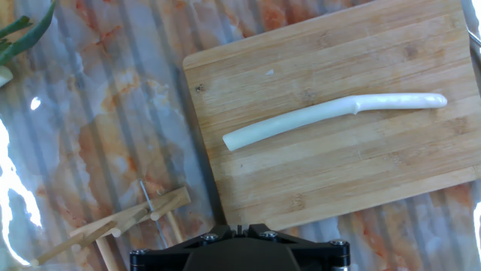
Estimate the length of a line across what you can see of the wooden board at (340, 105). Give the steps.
Physical span: about 23.5 cm
Edge pixels: (317, 18), (367, 207)
Span in pixels = sqrt((367 - 317)^2 + (207 - 18)^2) = 196 px
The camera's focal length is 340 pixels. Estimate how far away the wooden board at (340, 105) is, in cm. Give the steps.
Distance from the camera = focal length * physical span / span in pixels = 340 * 23.5 / 196 = 40.8 cm
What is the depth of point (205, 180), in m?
0.440
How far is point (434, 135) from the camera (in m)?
0.408
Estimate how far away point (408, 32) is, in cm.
40.3
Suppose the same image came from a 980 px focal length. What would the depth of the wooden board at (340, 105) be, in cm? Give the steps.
Distance from the camera = focal length * physical span / span in pixels = 980 * 23.5 / 196 = 117.5 cm
